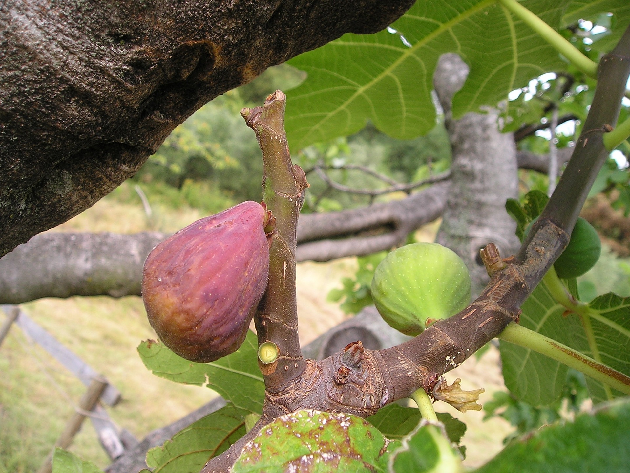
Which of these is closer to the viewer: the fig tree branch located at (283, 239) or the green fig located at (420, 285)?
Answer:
fig tree branch
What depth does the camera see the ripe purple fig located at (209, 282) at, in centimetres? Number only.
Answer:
19.0
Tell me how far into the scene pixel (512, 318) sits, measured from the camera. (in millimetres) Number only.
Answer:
230
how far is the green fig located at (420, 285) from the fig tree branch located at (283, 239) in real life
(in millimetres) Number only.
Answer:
75
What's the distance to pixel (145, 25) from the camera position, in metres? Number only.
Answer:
0.192
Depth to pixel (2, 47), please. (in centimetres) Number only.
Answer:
17.9
